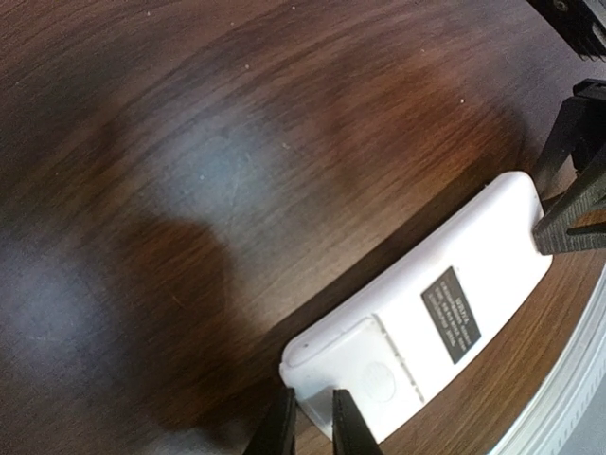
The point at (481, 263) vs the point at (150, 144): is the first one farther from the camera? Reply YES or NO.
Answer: YES
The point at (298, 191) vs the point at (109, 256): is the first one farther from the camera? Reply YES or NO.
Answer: YES
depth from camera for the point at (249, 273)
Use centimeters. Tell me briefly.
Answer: I'd say 10.1cm.
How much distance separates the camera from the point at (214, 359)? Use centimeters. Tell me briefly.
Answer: It's 9.7cm away.
